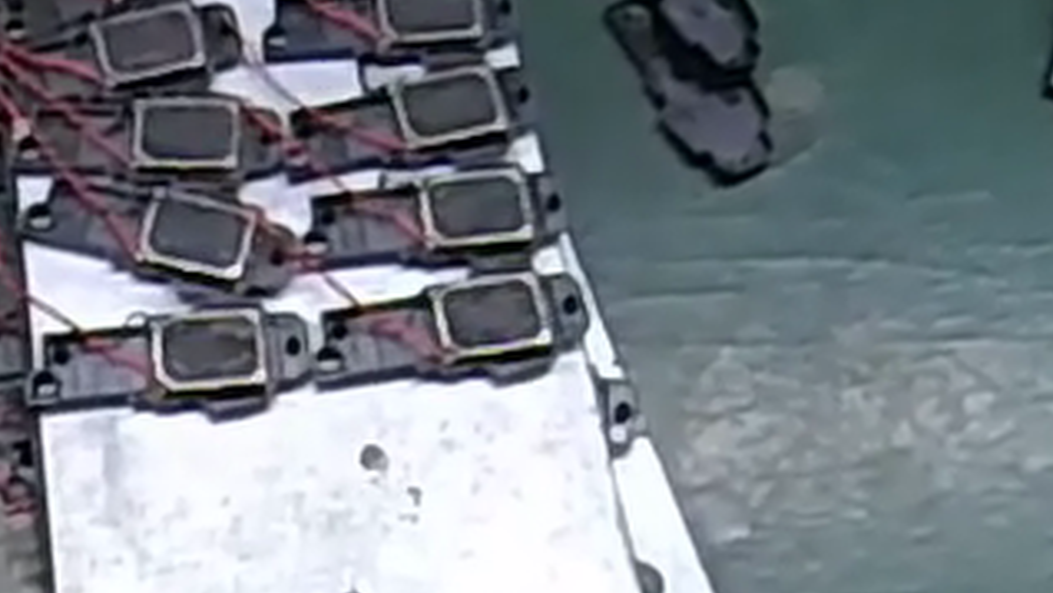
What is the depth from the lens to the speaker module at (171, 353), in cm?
27.6
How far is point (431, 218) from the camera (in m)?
0.282
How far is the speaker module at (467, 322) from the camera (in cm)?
27.7
